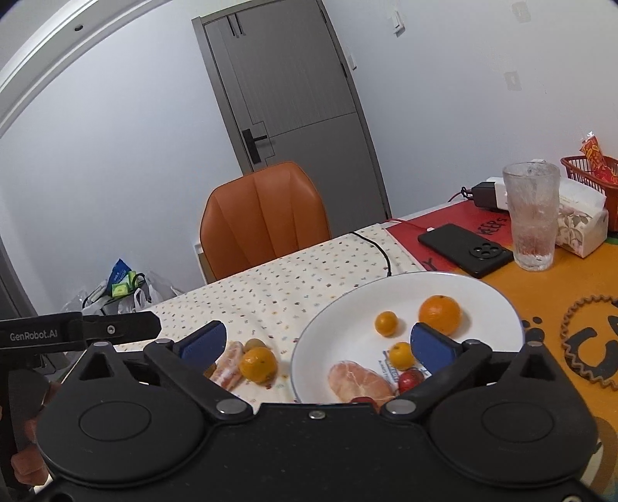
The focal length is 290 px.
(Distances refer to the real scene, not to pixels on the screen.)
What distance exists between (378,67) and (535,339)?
58.30 inches

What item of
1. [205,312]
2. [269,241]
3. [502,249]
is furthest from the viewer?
[269,241]

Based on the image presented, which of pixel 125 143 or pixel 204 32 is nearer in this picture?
pixel 204 32

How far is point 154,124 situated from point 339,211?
1451mm

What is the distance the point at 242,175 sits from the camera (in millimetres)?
1819

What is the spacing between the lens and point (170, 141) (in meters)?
1.648

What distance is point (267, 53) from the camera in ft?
5.047

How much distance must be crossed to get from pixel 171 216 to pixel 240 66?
1.130 meters

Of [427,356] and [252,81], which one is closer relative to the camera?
[427,356]

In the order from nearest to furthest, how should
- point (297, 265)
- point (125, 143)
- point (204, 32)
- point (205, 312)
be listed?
point (205, 312) → point (297, 265) → point (204, 32) → point (125, 143)

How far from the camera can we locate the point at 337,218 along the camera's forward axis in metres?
2.018

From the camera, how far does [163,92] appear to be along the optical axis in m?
1.514

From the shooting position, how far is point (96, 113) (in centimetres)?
144.2

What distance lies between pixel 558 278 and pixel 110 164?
7.648 feet

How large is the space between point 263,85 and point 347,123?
2.033ft

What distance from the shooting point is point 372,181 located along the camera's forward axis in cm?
196.0

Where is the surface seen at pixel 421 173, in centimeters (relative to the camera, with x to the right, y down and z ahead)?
(51.5, -40.2, 132.2)

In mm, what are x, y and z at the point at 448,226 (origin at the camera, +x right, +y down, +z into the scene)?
(228, -50, 465)

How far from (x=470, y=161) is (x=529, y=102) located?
392 millimetres

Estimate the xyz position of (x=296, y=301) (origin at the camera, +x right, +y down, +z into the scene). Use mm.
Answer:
(-30, 69, 420)

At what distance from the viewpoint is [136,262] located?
188.1cm

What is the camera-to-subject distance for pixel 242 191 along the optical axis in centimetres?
105.5

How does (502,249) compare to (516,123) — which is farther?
(516,123)
